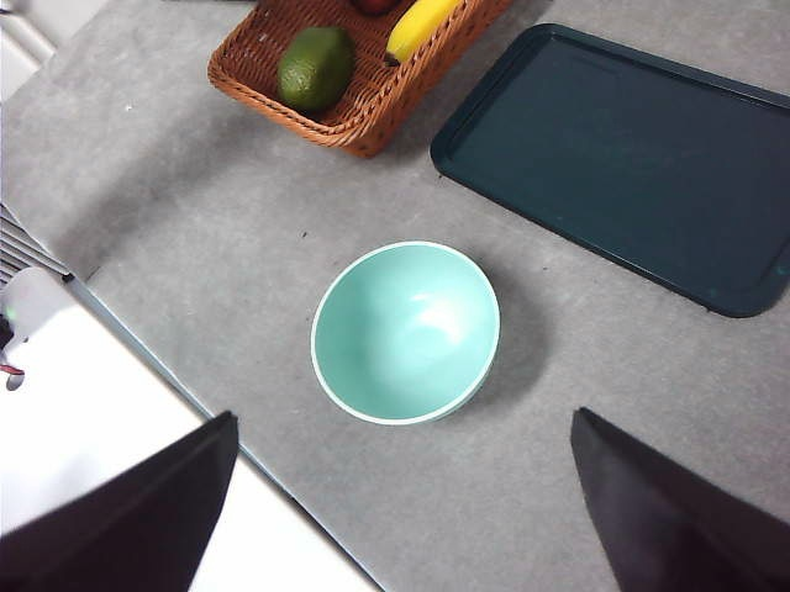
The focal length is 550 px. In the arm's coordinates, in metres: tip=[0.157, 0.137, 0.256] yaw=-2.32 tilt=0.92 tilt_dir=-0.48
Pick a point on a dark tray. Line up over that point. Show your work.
Dark tray: at (617, 162)
Spot straight below the gripper: (535, 536)
Error right in the picture ≈ 0.086 m
Error up in the picture ≈ 0.245 m
Picture right, in the arm's axes = (cos(yaw), sin(yaw)) = (cos(-2.32), sin(-2.32)) = (-0.681, -0.732)
Picture up, in the arm's axes = (-sin(yaw), cos(yaw)) = (0.732, -0.681)
Move = error right × picture right + error up × picture up = 0.086 × (-0.681, -0.732) + 0.245 × (0.732, -0.681) = (0.121, -0.230) m
New position = tip + move = (0.157, 0.137) + (0.121, -0.230) = (0.278, -0.093) m
Distance to move = √(0.121² + (-0.230)²) = 0.260 m
Lined up to begin with (within 0.02 m)? 0.260 ≥ 0.02, so no
